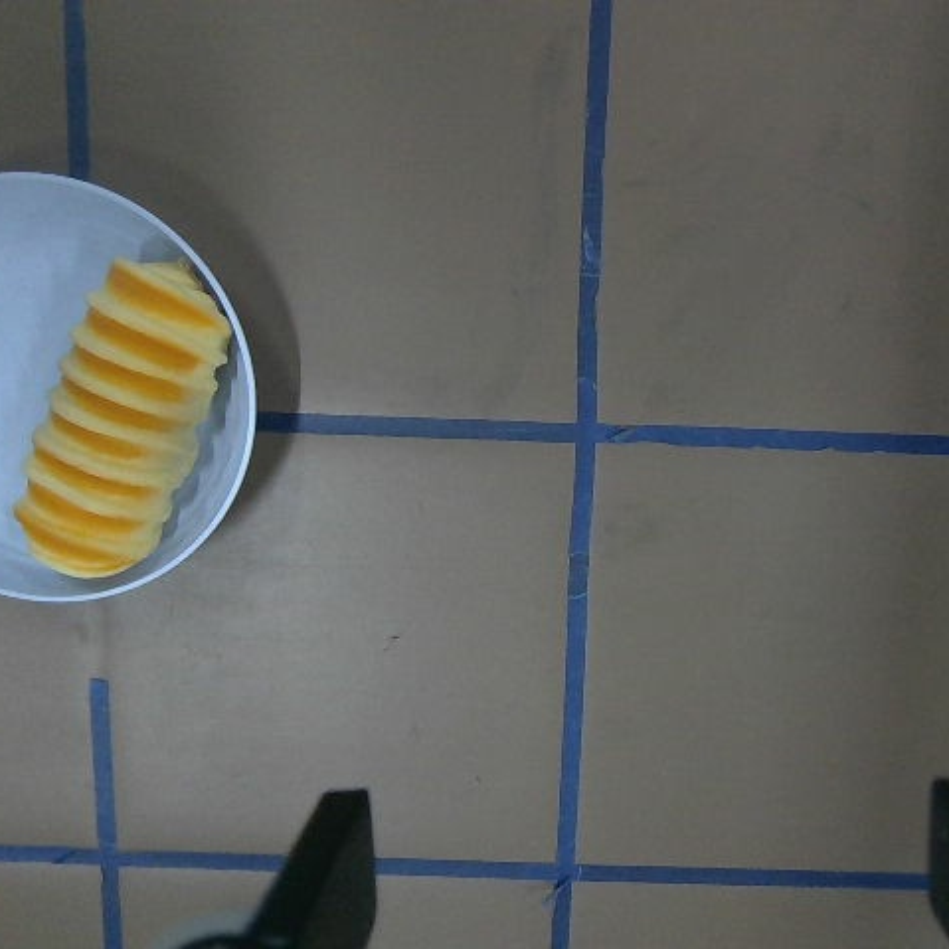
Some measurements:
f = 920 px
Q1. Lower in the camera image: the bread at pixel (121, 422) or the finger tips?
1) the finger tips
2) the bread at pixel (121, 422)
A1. 1

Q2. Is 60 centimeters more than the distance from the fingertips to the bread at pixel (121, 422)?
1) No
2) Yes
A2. 2

